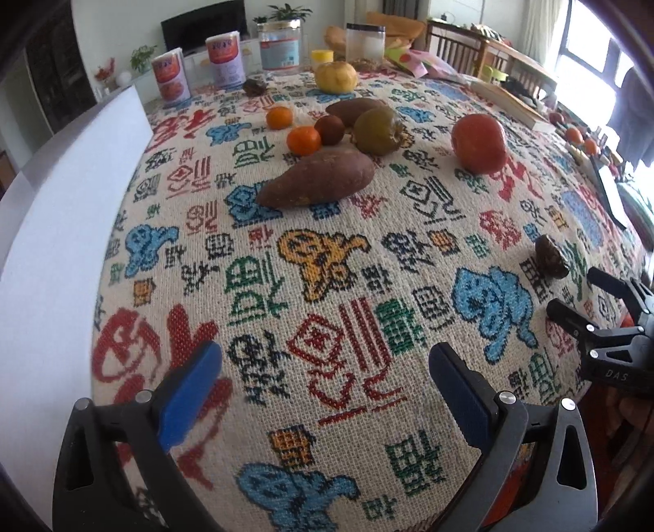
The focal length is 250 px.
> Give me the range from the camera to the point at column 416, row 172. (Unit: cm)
In this image, the depth of the point at column 416, row 172 is roughly 21.6 cm.
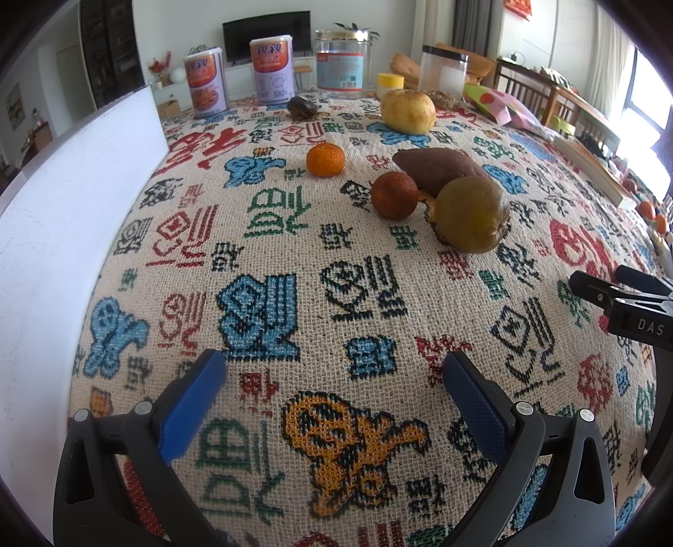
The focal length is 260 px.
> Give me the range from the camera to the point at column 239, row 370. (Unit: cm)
In this image, the depth of the point at column 239, row 370 is roughly 10.9 cm.
